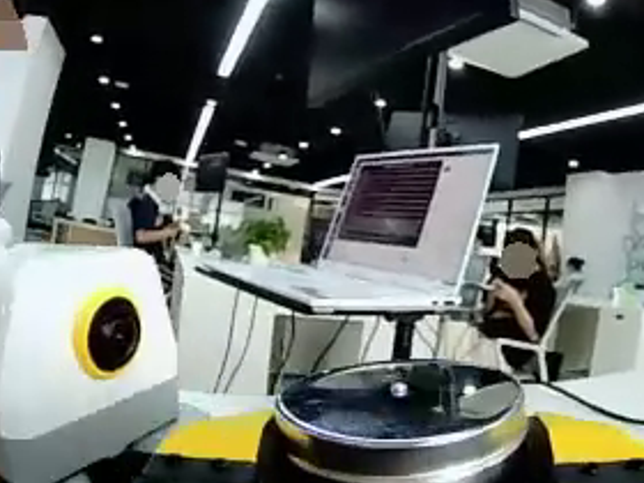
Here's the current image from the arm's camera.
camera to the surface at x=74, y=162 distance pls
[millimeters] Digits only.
6073
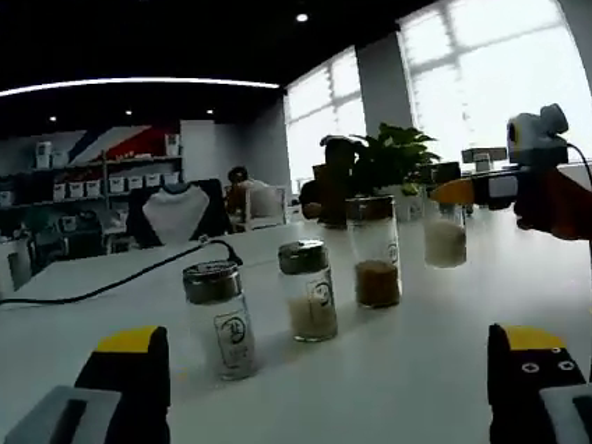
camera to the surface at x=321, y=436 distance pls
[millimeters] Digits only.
132
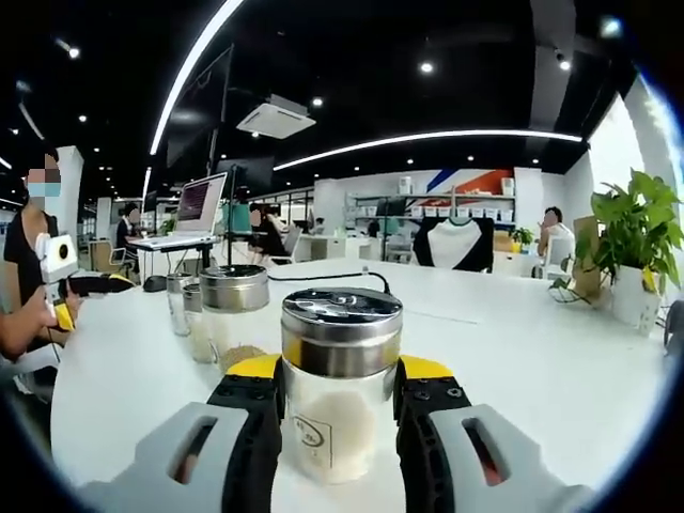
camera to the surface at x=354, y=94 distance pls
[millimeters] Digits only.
2738
